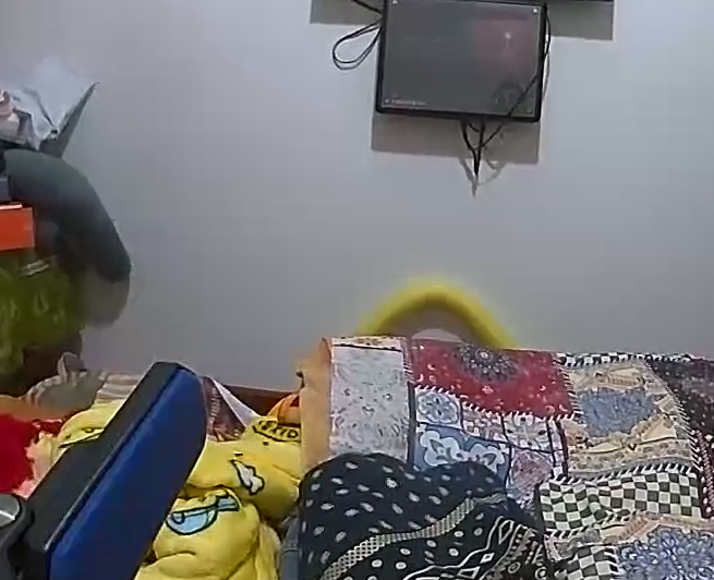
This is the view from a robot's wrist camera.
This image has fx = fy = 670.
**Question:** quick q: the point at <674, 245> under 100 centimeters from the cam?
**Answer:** no

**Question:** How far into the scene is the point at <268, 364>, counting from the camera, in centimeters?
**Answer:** 181.0 centimeters

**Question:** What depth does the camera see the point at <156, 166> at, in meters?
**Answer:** 1.722 meters

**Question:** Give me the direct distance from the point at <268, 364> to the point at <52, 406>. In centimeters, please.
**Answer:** 79.2 centimeters

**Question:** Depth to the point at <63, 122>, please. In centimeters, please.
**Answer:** 164.2 centimeters

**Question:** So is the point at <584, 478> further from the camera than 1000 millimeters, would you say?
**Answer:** no

